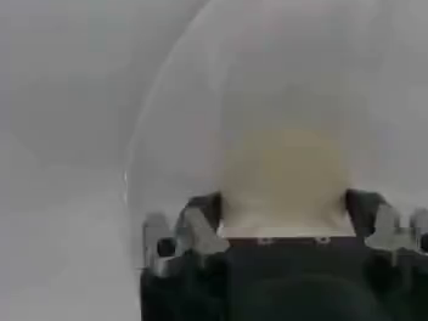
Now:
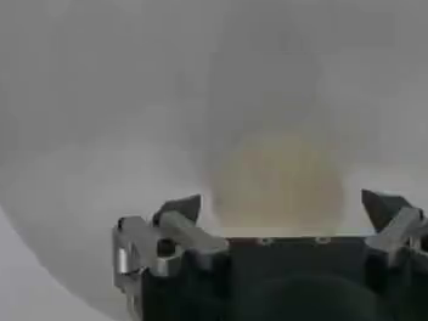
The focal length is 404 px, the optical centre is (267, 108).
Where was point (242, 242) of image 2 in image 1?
on the gripper
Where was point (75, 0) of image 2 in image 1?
[222, 129]
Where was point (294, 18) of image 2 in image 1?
[416, 143]
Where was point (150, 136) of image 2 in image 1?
hidden
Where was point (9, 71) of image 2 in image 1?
[161, 194]
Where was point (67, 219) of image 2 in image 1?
out of view
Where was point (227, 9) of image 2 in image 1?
[355, 134]
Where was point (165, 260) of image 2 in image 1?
on the gripper
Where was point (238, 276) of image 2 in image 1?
on the gripper
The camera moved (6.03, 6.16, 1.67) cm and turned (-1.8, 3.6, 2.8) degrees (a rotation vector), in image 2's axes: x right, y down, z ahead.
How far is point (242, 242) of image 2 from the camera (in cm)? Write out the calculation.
Same point in image 1: it moves with the camera, so can't triangulate
Estimated depth ≈ 13.6 cm
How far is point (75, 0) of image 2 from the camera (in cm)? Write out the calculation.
Same point in image 1: (222, 129)
Lens distortion: small
Without the rotation = (222, 129) rotated by (1.8, -3.6, -2.8) degrees = (197, 119)
Shift in x = 197 - 75 = 122 px
Pixels from centre = 197 - 267 = -70 px
Depth = (focal length · move right - pixels from centre · move ahead) / shift = (404 · 6.03 - (-70) · 1.67) / 122 = (2436.12 - (-116.9)) / 122 = 2553.02 / 122 = 20.9 cm
